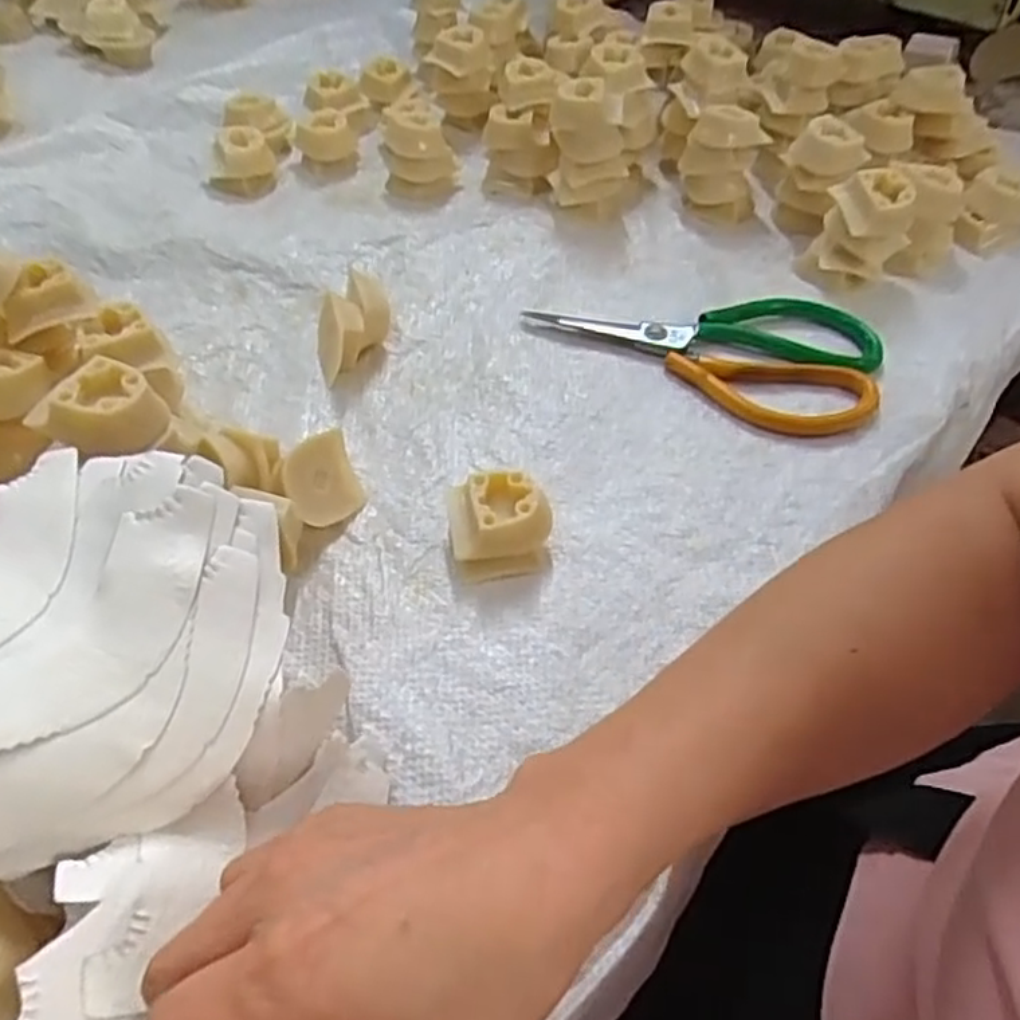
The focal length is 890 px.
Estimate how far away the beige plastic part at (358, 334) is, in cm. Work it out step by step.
Edge pixels: (352, 268), (352, 369)
Actual size ≈ 5.5 cm
Apparent size = 369 - 268 = 101 px
Depth = focal length · actual size / apparent size = 890 · 5.5 / 101 = 48.5 cm
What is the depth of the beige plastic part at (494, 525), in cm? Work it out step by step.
Edge pixels: (502, 469), (501, 577)
Actual size ≈ 4.8 cm
Apparent size = √((502 - 501)² + (577 - 469)²) = 108 px
Depth = focal length · actual size / apparent size = 890 · 4.8 / 108 = 39.6 cm
